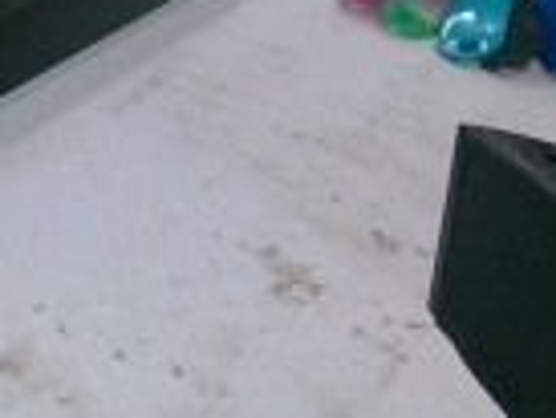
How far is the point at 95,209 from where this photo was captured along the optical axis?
251 millimetres

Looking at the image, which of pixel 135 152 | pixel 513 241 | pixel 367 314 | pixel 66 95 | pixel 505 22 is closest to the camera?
pixel 513 241

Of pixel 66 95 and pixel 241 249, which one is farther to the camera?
pixel 66 95

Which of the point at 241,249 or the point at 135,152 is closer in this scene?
the point at 241,249

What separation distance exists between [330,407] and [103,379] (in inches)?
2.02

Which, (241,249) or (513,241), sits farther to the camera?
(241,249)

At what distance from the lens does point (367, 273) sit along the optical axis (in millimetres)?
244

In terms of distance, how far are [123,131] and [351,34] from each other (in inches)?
4.17

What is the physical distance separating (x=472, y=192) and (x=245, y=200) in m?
0.158

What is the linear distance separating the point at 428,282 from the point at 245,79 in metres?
0.106

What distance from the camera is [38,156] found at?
26.8 centimetres

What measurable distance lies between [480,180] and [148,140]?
187 mm

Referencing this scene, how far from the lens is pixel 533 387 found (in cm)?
9.8

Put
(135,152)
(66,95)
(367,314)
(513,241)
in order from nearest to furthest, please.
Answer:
(513,241), (367,314), (135,152), (66,95)

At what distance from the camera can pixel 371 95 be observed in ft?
1.024

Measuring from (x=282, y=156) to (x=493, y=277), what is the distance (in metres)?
0.179

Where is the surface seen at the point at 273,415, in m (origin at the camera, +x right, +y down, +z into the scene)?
(-0.002, 0.046, 0.204)

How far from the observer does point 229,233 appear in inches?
9.82

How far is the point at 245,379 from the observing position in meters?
0.211

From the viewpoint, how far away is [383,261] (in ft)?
0.814

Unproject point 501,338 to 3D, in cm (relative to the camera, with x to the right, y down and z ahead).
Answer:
(2.3, 1.4, 10.4)

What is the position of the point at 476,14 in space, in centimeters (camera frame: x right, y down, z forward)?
(6.7, -6.9, 33.2)

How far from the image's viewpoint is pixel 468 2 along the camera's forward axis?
1.106ft
